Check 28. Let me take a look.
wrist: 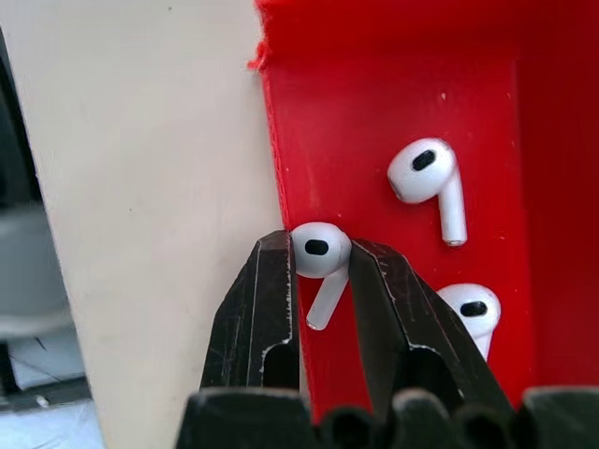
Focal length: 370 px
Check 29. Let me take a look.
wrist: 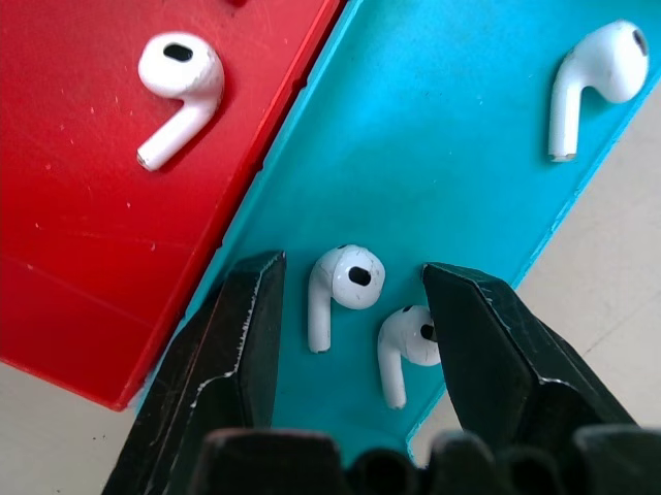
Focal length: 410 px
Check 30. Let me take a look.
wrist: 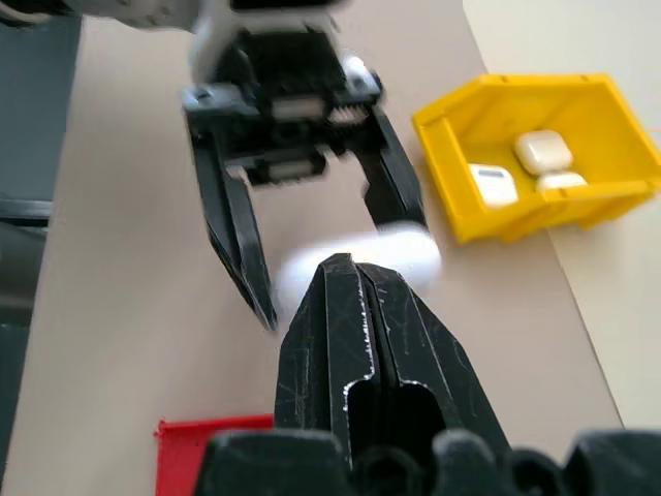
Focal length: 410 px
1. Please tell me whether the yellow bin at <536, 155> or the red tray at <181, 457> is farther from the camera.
I'd go with the yellow bin.
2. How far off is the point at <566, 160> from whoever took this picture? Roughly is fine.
Around 36 cm.
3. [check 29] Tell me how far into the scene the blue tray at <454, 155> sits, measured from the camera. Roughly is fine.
About 10 cm.
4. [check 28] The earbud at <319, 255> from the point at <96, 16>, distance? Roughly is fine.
It comes to 9 cm.
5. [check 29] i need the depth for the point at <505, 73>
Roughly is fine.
About 10 cm from the camera.
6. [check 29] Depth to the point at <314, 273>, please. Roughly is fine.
10 cm, roughly.
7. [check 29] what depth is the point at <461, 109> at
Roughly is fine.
Approximately 10 cm.
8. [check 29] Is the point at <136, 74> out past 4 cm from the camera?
yes
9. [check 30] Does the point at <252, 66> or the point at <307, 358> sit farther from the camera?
That would be the point at <252, 66>.
